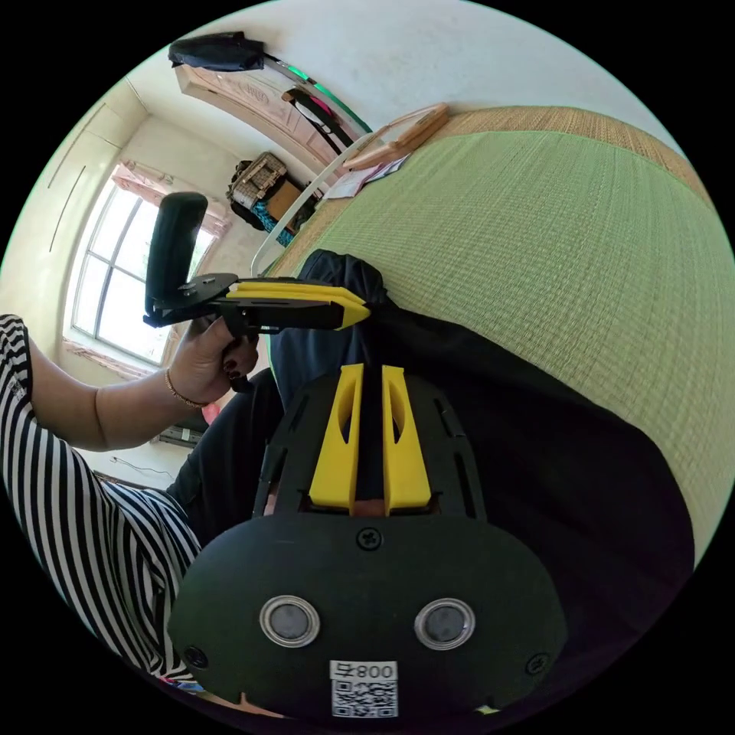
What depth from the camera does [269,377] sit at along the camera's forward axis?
0.371 m

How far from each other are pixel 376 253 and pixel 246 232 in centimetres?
254.2

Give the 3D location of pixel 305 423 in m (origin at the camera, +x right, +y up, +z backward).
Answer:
(-0.026, -0.019, -0.084)

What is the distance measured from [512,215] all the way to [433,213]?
0.119 m

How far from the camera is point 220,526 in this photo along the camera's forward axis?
9.20 inches

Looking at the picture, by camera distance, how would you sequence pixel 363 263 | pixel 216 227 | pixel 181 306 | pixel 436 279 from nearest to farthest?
1. pixel 181 306
2. pixel 436 279
3. pixel 363 263
4. pixel 216 227

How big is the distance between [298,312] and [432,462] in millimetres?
128

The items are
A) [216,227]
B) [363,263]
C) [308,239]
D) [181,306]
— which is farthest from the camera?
[216,227]

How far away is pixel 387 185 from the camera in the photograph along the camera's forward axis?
0.376 metres

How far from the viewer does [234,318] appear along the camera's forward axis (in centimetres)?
13.5

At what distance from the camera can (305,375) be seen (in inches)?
10.54

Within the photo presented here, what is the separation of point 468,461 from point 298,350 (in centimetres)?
26.8

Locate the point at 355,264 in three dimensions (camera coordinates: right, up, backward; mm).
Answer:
(-19, 160, -284)

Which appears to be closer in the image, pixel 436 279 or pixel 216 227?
pixel 436 279

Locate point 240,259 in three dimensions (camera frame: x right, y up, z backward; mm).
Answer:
(-1515, 1370, -2052)

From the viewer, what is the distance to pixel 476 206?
20.1 centimetres

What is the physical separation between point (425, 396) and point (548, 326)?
0.124 metres

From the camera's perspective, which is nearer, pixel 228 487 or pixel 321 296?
pixel 321 296

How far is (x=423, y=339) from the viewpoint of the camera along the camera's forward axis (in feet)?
0.578

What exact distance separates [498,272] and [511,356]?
0.293 feet

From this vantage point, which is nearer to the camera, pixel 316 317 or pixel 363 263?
pixel 316 317

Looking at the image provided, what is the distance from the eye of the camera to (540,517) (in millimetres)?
89

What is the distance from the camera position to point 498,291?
163 mm
